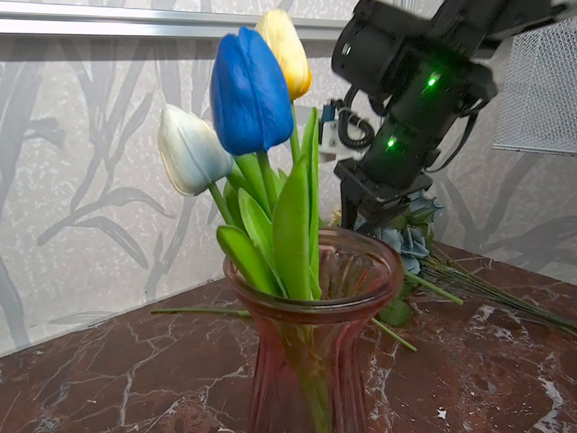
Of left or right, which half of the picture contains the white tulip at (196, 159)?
Left.
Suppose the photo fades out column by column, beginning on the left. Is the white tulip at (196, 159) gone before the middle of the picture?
Yes.
